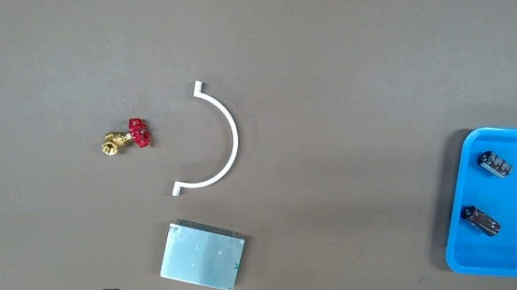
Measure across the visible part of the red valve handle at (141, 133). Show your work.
Physical size ≈ 4.8 cm
Endpoints: (133, 119), (147, 145)
Size in pixels = √((147 − 133)² + (145 − 119)²) = 30 px
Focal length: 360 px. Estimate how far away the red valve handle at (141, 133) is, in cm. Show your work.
Distance = focal length × physical size / size in pixels = 360 × 4.8 / 30 = 57.6 cm
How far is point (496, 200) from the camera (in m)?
0.655
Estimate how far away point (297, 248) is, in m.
0.666
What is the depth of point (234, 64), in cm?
61.5
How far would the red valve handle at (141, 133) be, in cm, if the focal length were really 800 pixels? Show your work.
Distance = focal length × physical size / size in pixels = 800 × 4.8 / 30 = 128.0 cm
